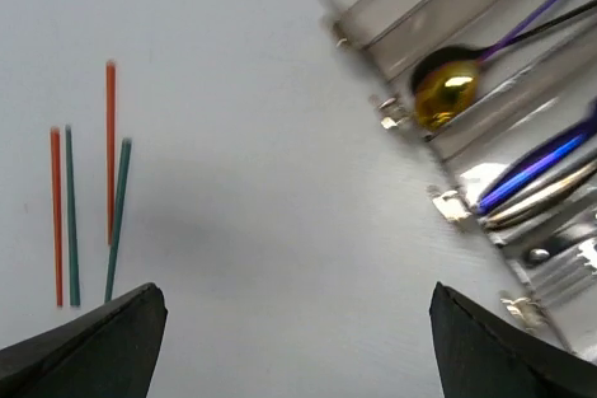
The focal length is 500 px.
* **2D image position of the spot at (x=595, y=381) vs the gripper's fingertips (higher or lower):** lower
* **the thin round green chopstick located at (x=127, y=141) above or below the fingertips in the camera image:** above
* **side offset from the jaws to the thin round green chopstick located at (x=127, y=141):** left 18.2 centimeters
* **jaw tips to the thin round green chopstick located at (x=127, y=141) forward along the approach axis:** 30.0 centimeters
